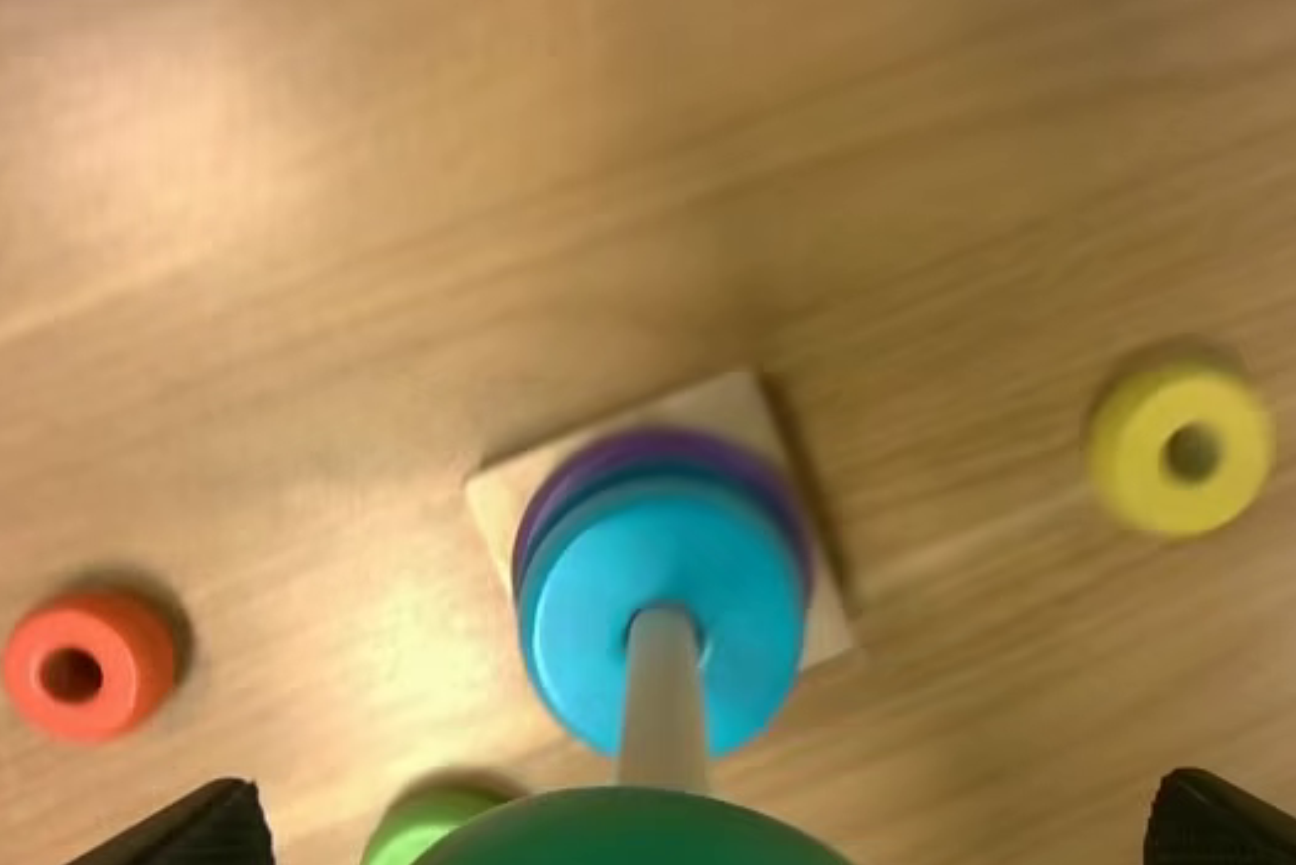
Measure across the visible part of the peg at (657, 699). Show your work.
True size ≈ 1.2 cm
Endpoints: (627, 699), (700, 699)
Apparent size = 700 - 627 = 73 px
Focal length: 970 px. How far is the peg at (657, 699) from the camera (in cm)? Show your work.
Depth = focal length * true size / apparent size = 970 * 1.2 / 73 = 15.9 cm
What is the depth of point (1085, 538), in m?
0.288
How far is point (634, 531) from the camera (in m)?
0.204
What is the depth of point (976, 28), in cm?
26.3
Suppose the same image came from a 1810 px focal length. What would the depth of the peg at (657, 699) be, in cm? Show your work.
Depth = focal length * true size / apparent size = 1810 * 1.2 / 73 = 29.8 cm
